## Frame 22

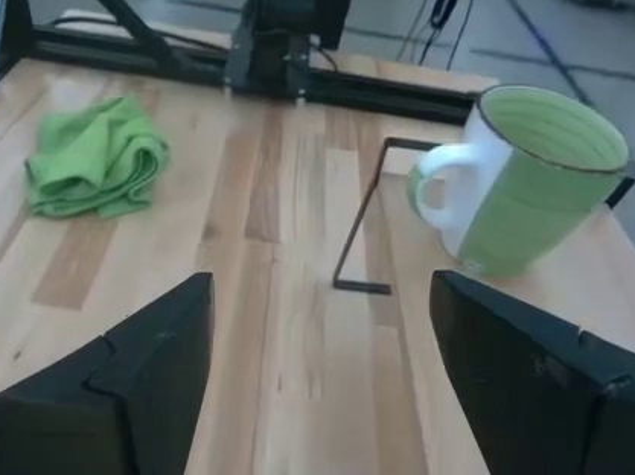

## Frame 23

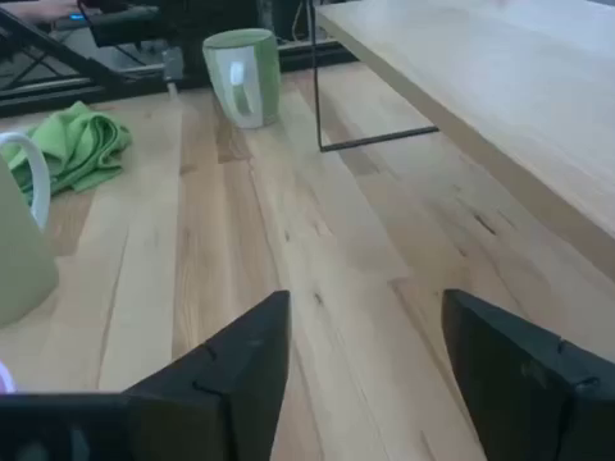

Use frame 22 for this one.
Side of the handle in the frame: right.
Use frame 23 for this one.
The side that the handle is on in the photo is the left.
